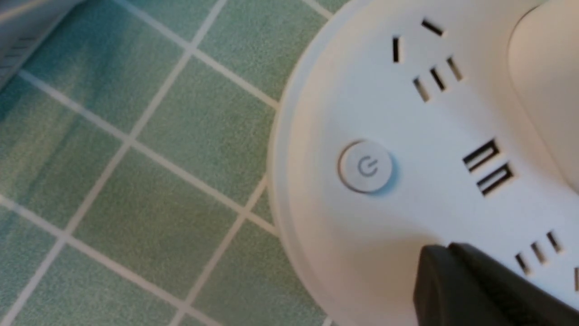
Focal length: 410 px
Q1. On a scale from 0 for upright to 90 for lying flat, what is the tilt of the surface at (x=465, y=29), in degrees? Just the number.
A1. 88

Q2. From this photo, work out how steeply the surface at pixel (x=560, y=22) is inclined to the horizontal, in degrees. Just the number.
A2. 81

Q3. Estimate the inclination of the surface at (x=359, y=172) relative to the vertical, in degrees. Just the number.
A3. 90

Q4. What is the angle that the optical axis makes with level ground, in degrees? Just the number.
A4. 83

